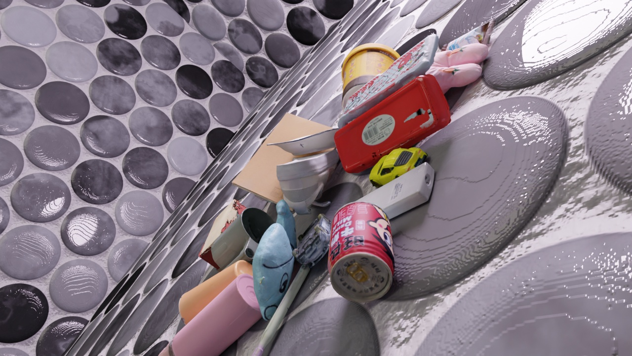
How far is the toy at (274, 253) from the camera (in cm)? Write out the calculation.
Edge pixels: (287, 204), (261, 316)
Actual size across the line of sight ≈ 15.9 cm
Apparent size = sqrt((287 - 261)^2 + (316 - 204)^2) = 115 px
Focal length ≈ 450 px
Depth = focal length * actual size / apparent size = 450 * 15.9 / 115 = 62.2 cm
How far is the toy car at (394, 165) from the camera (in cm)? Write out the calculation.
Edge pixels: (369, 180), (422, 150)
Actual size across the line of sight ≈ 8.1 cm
Apparent size = sqrt((422 - 369)^2 + (180 - 150)^2) = 61 px
Depth = focal length * actual size / apparent size = 450 * 8.1 / 61 = 59.8 cm
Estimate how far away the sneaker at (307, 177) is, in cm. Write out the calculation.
Edge pixels: (276, 176), (339, 159)
Actual size across the line of sight ≈ 11.1 cm
Apparent size = sqrt((339 - 276)^2 + (176 - 159)^2) = 65 px
Depth = focal length * actual size / apparent size = 450 * 11.1 / 65 = 76.8 cm
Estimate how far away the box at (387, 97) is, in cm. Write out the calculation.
Edge pixels: (435, 34), (346, 171)
Actual size across the line of sight ≈ 23.8 cm
Apparent size = sqrt((435 - 346)^2 + (171 - 34)^2) = 163 px
Depth = focal length * actual size / apparent size = 450 * 23.8 / 163 = 65.7 cm
